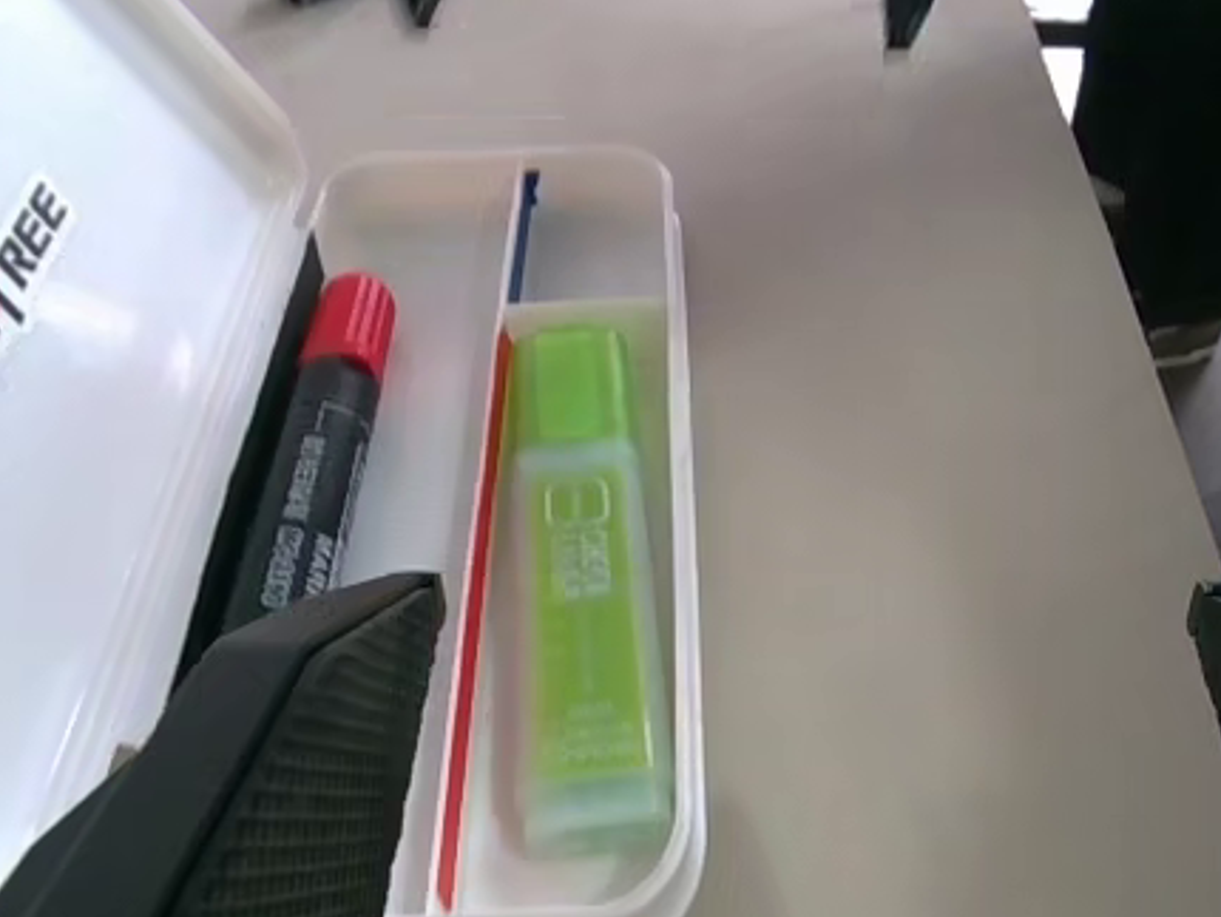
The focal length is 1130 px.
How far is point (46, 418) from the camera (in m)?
0.175
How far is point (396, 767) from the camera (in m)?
0.091
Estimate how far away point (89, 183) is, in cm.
20.1
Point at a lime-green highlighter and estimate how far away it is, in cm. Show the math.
Position in the image: (592, 671)
Opposite edges: (523, 592), (651, 589)
Apparent size = sqrt((651 - 523)**2 + (592 - 589)**2) = 128 px
Actual size ~ 2.3 cm
Distance from the camera = focal length * actual size / apparent size = 1130 * 2.3 / 128 = 20.3 cm
